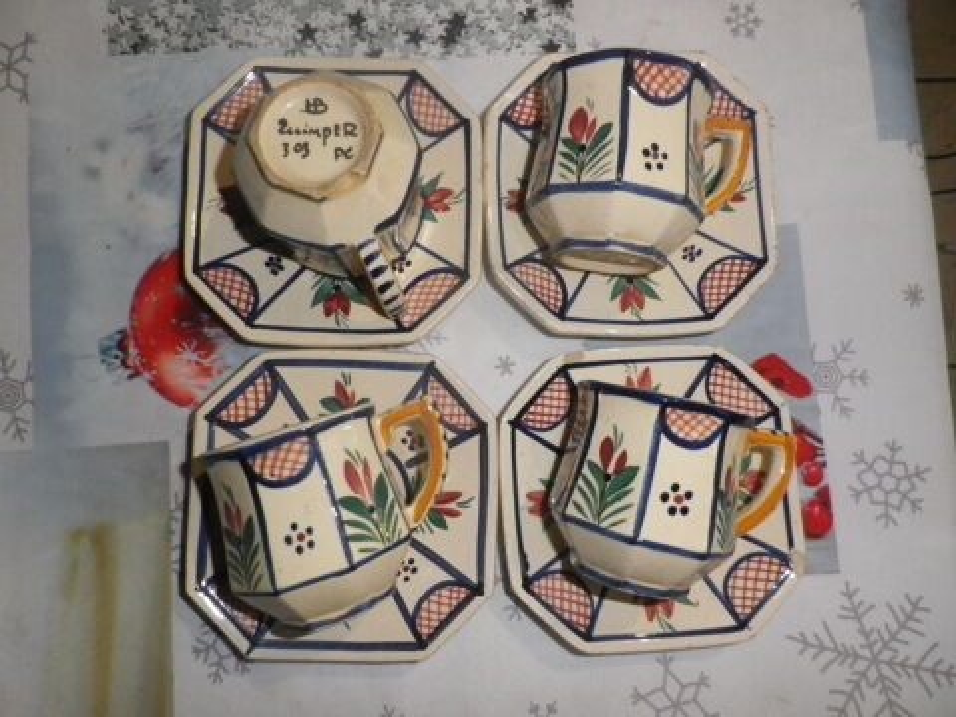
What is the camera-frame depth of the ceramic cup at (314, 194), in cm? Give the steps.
Edge pixels: (382, 86), (384, 313)
Physical span across the view ≈ 9.8 cm
Span in the image = sqrt((384 - 382)^2 + (313 - 86)^2) = 227 px
Focal length ≈ 690 px
Depth = focal length * physical span / span in the image = 690 * 9.8 / 227 = 29.8 cm
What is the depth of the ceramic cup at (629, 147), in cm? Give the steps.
Edge pixels: (618, 48), (618, 275)
Physical span across the view ≈ 10.1 cm
Span in the image = 275 - 48 = 227 px
Depth = focal length * physical span / span in the image = 690 * 10.1 / 227 = 30.7 cm
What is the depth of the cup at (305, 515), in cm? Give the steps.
Edge pixels: (216, 524), (447, 457)
Physical span across the view ≈ 10.1 cm
Span in the image = sqrt((447 - 216)^2 + (524 - 457)^2) = 241 px
Depth = focal length * physical span / span in the image = 690 * 10.1 / 241 = 28.9 cm
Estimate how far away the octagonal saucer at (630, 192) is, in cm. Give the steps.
Edge pixels: (485, 194), (769, 194)
Physical span across the view ≈ 14.2 cm
Span in the image = 769 - 485 = 284 px
Depth = focal length * physical span / span in the image = 690 * 14.2 / 284 = 34.5 cm
